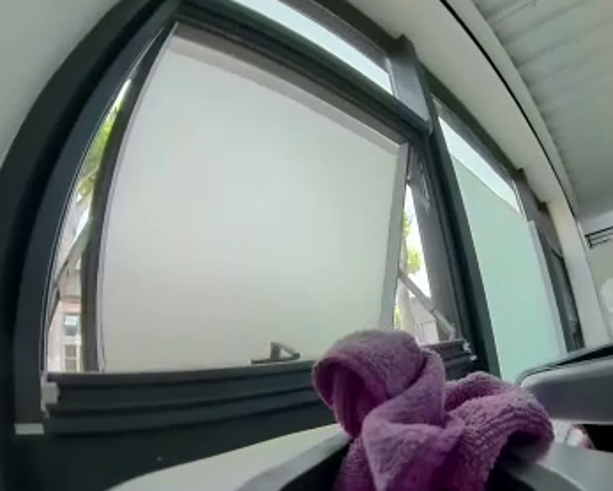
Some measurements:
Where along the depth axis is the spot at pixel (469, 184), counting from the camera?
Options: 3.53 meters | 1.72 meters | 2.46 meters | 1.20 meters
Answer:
1.20 meters
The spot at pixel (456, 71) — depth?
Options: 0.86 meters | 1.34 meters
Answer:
1.34 meters
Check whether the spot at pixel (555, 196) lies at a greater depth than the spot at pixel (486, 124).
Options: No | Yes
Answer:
Yes
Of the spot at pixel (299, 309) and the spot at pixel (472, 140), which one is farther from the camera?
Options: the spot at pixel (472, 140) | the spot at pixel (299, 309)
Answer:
the spot at pixel (472, 140)
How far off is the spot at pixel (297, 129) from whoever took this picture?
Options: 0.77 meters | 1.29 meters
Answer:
0.77 meters
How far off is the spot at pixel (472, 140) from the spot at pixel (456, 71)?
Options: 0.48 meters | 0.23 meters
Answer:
0.48 meters
